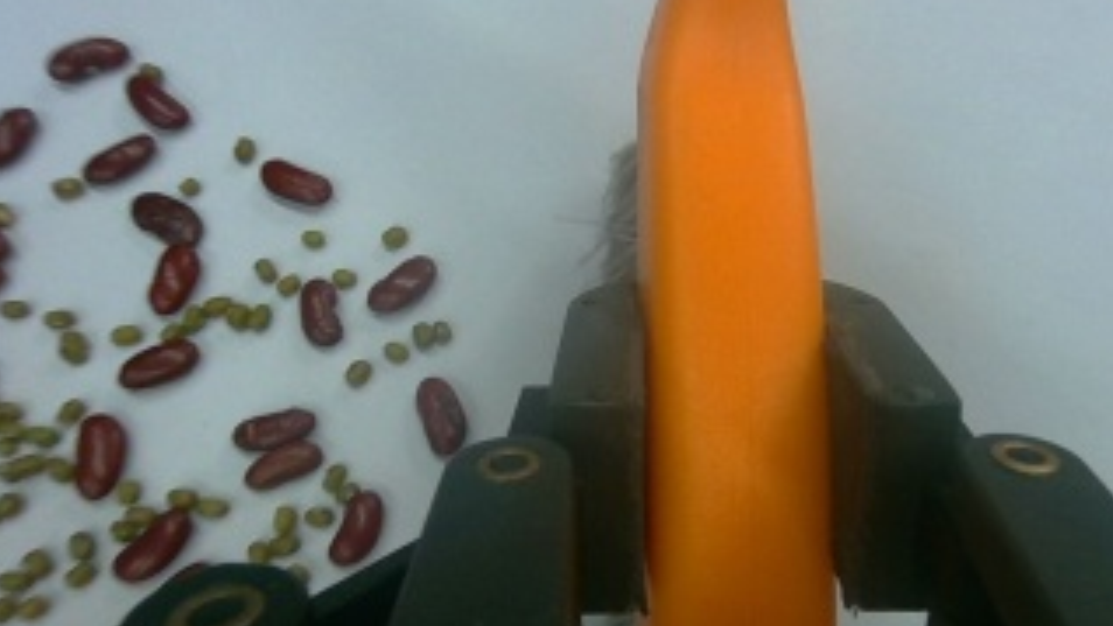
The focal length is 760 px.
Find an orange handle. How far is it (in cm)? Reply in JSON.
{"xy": [740, 624], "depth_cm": 8.2}
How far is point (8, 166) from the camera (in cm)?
16.9
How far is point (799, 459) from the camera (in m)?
0.086
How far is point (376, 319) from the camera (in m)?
0.167
